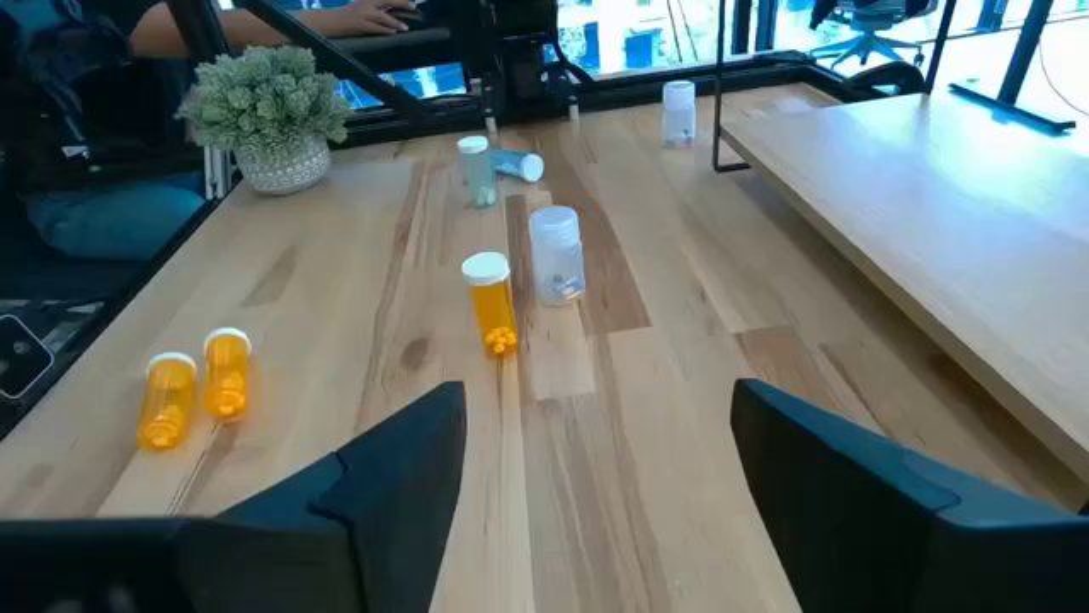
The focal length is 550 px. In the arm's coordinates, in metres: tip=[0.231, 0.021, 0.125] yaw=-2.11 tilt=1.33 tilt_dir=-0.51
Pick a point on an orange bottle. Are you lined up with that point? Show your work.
Orange bottle: at (172, 366)
Where the gripper would land if lowered straight down: below the picture
Error right in the picture ~ -0.262 m
Error up in the picture ~ 0.174 m
Picture right, in the arm's axes = (cos(yaw), sin(yaw)) = (cos(-2.11), sin(-2.11)) = (-0.513, -0.858)
Picture up, in the arm's axes = (-sin(yaw), cos(yaw)) = (0.858, -0.513)
Move = error right * picture right + error up * picture up = -0.262 * (-0.513, -0.858) + 0.174 * (0.858, -0.513) = (0.284, 0.136) m
New position = tip + move = (0.231, 0.021) + (0.284, 0.136) = (0.515, 0.157) m
Length of the move = sqrt(0.284**2 + 0.136**2) = 0.315 m
Lined up (within 0.02 m)? 0.315 >= 0.02, so no
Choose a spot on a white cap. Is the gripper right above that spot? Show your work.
White cap: at (485, 269)
Where the gripper would land if lowered straight down: below the picture
Error right in the picture ~ -0.061 m
Error up in the picture ~ 0.191 m
Picture right, in the arm's axes = (cos(yaw), sin(yaw)) = (cos(-2.11), sin(-2.11)) = (-0.513, -0.858)
Picture up, in the arm's axes = (-sin(yaw), cos(yaw)) = (0.858, -0.513)
Move = error right * picture right + error up * picture up = -0.061 * (-0.513, -0.858) + 0.191 * (0.858, -0.513) = (0.195, -0.046) m
New position = tip + move = (0.231, 0.021) + (0.195, -0.046) = (0.426, -0.025) m
Length of the move = sqrt(0.195**2 + (-0.046)**2) = 0.200 m
Lined up (within 0.02 m)? 0.200 >= 0.02, so no
